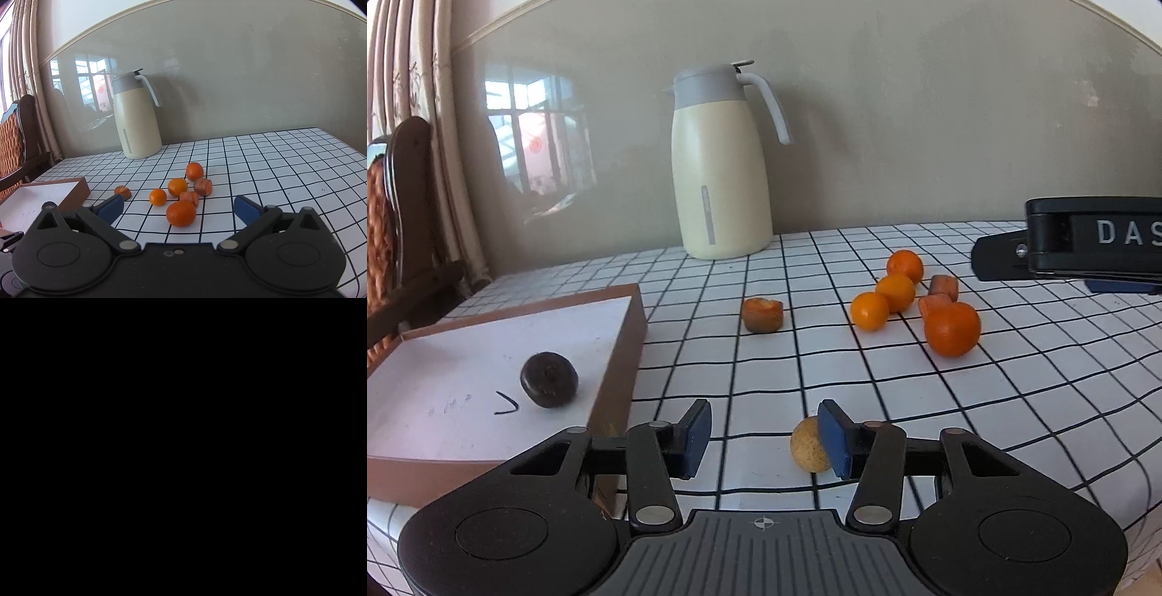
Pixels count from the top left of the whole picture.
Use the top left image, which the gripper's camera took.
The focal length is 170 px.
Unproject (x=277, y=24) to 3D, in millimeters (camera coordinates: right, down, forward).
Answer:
(347, -465, 399)

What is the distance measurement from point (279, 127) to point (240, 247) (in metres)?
0.61

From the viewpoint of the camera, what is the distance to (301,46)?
408mm

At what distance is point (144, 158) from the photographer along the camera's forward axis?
0.53m

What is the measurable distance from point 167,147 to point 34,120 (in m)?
0.74

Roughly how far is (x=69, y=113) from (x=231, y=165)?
0.75m

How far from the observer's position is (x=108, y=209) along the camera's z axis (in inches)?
4.06

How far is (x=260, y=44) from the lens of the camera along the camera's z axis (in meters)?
0.45

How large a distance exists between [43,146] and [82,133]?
0.28 meters

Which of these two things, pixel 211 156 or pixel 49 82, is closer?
pixel 211 156

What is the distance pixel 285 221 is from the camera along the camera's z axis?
7.4 centimetres

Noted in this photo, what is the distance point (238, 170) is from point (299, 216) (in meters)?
0.29

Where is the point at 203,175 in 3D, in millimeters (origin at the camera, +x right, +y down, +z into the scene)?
(48, 41, 344)

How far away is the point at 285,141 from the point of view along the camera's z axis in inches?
16.95

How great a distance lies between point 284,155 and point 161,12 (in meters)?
0.62

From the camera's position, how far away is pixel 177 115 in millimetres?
600

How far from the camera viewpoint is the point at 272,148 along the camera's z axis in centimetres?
41.3

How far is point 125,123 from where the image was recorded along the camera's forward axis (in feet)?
1.62

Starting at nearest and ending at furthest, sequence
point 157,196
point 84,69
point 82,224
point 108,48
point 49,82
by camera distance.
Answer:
point 82,224, point 157,196, point 108,48, point 84,69, point 49,82

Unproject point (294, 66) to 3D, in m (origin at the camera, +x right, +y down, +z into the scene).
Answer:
(0.410, -0.320, 0.446)

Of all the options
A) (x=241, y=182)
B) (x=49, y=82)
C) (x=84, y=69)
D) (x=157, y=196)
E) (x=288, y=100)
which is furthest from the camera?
(x=49, y=82)

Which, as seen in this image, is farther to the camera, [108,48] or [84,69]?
[84,69]

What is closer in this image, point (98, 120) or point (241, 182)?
point (241, 182)
